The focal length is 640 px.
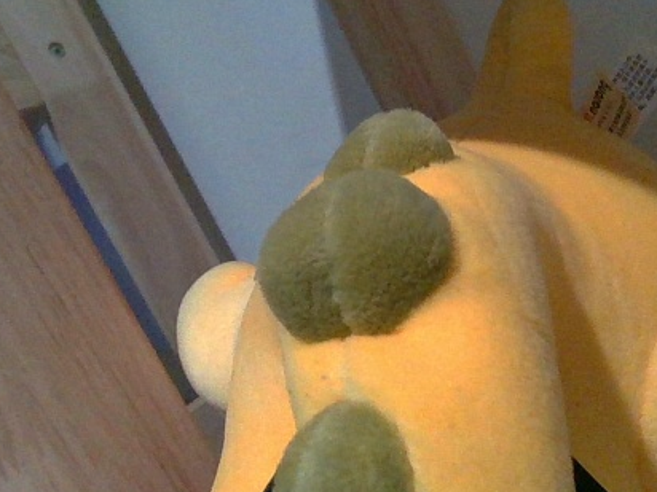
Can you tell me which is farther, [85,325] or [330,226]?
[85,325]

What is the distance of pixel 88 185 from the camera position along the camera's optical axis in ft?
1.60

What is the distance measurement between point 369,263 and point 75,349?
13.3cm

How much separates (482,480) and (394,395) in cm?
1.2

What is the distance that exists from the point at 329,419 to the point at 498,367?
0.02 metres

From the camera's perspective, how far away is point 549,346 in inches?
2.84

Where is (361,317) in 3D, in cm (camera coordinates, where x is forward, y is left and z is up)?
(6.5, -0.3, -0.7)

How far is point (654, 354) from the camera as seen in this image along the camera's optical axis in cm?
11.4

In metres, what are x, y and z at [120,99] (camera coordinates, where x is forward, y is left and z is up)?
(0.517, 0.168, 0.119)

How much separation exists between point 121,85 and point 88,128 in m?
0.05

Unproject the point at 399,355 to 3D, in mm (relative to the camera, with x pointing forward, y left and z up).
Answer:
(65, -7, -11)

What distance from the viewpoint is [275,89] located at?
45.9 centimetres

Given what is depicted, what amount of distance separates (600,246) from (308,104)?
1.149 ft

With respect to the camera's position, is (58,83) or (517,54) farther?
(58,83)

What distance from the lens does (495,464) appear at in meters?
0.06

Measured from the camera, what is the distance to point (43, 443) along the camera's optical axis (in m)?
0.16

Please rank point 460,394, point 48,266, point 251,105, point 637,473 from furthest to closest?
point 251,105
point 48,266
point 637,473
point 460,394

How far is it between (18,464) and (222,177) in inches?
15.35

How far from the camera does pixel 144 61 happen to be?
53.5 centimetres

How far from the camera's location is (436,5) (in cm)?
31.9

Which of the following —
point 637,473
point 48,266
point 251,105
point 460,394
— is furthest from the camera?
point 251,105

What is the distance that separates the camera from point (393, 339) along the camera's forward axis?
0.07 m
